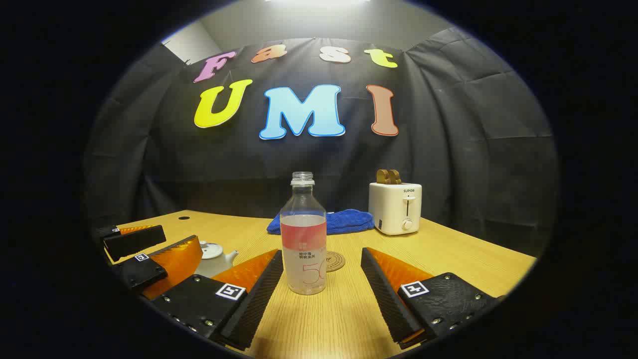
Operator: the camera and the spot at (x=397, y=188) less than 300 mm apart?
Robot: No
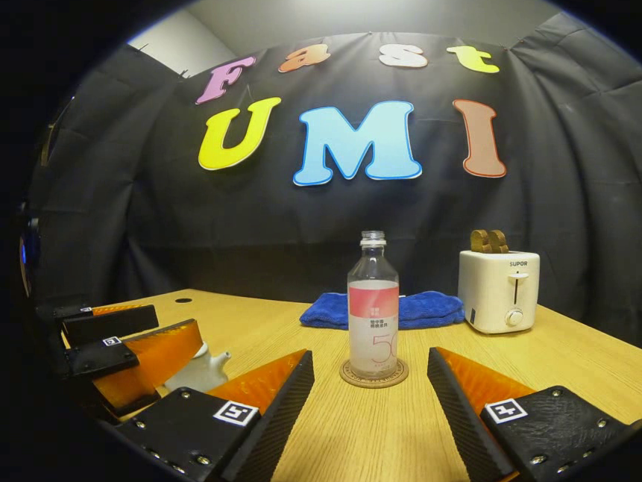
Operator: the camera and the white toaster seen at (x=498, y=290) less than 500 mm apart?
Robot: Yes
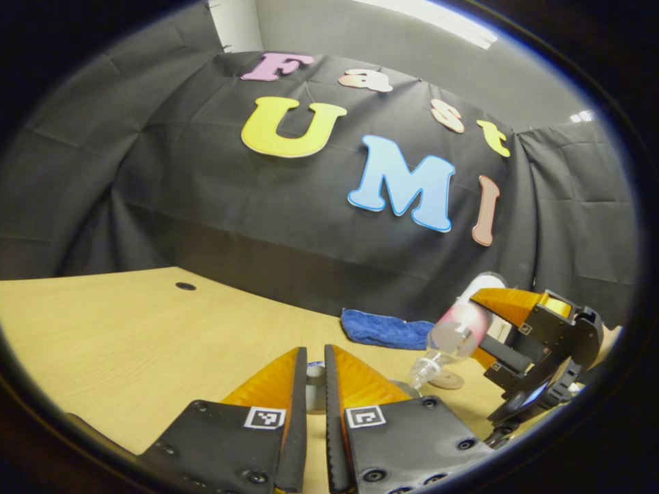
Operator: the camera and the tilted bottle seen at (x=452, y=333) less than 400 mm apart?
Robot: Yes
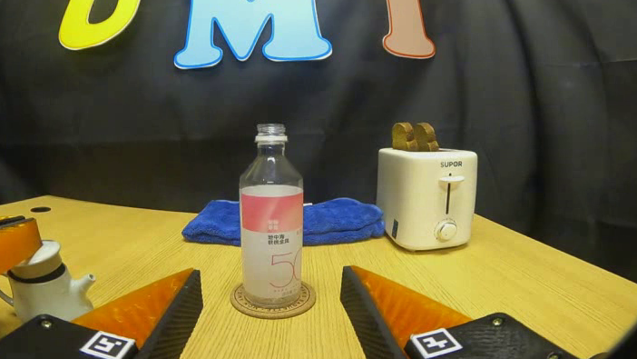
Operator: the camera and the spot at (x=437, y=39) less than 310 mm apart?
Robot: No
